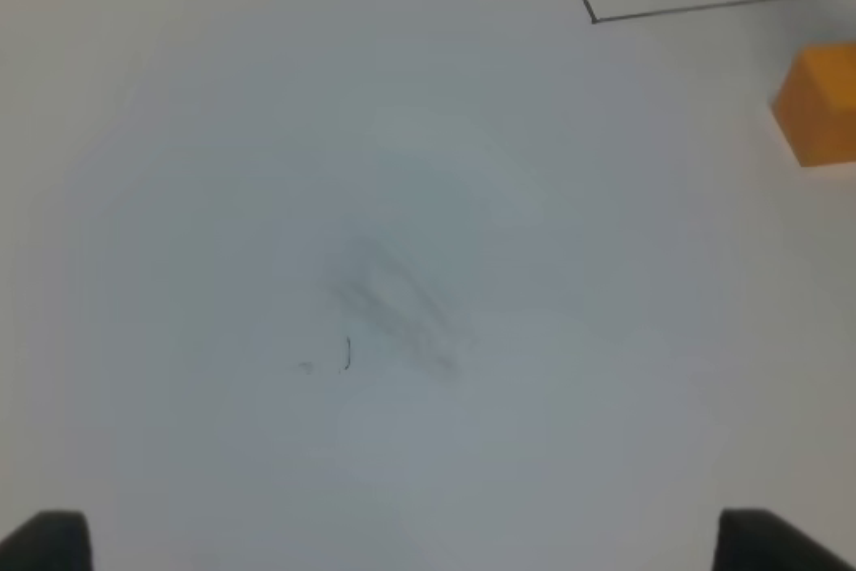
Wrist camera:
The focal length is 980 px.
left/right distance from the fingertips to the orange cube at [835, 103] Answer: right by 7.9 in
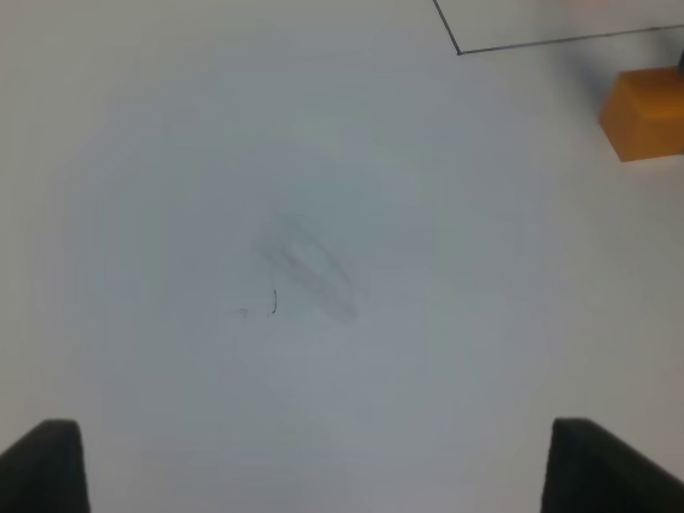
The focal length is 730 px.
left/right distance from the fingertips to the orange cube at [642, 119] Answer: right by 7.9 in
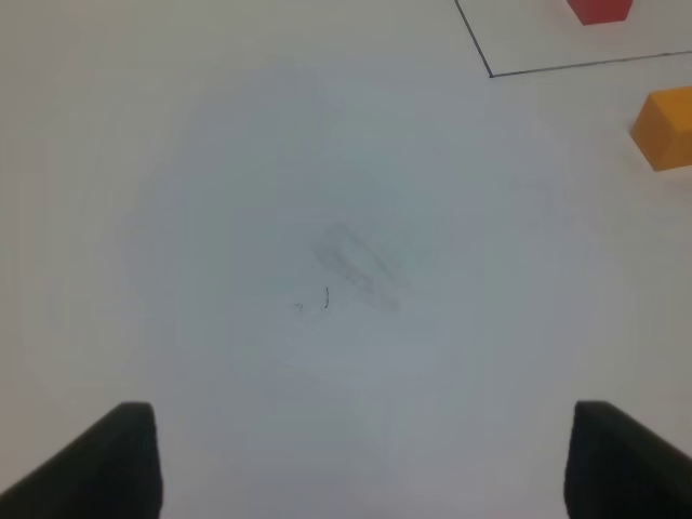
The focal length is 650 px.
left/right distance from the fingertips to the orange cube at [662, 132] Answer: right by 8.2 in
